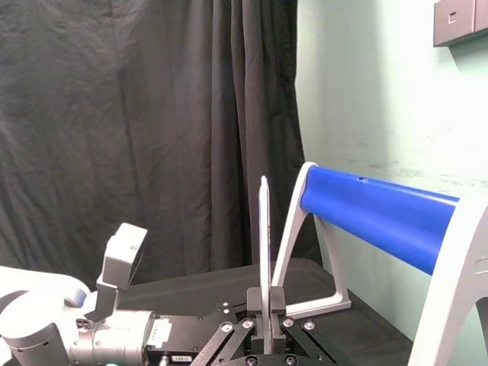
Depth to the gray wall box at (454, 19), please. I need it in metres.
~0.578 m
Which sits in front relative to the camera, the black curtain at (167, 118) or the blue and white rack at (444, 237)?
the blue and white rack
